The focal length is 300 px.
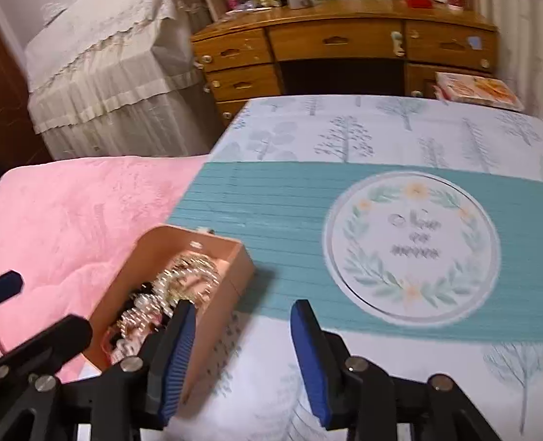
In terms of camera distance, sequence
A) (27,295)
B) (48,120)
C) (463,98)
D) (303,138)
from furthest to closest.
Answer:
(48,120), (463,98), (27,295), (303,138)

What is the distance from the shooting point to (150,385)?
0.07 metres

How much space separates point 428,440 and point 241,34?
3.977 ft

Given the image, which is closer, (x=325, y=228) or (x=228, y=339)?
(x=228, y=339)

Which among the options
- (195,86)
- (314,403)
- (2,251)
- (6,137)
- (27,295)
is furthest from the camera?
(6,137)

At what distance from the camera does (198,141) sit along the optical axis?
1374 millimetres

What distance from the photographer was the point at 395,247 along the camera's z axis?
0.960ft

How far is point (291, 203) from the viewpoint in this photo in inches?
14.55

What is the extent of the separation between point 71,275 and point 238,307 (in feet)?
1.66

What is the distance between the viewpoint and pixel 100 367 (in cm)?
23.7

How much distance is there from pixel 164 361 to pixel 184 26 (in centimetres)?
141.3

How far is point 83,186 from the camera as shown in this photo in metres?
0.80

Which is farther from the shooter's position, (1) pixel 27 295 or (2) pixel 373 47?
(2) pixel 373 47

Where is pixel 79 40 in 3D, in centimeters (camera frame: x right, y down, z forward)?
(-104.2, -103.5, 118.1)

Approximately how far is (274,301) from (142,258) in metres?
0.17

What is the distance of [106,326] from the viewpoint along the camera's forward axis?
11.20 inches

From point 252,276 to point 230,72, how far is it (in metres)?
1.07

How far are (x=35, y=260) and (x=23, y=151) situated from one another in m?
2.62

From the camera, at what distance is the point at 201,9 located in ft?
3.71

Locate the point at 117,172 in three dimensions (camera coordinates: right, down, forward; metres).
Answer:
(-0.456, -0.147, 0.793)

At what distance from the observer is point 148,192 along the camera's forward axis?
26.72 inches

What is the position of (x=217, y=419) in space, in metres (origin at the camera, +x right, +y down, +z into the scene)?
(-0.044, 0.174, 0.216)

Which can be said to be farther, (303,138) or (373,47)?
(373,47)
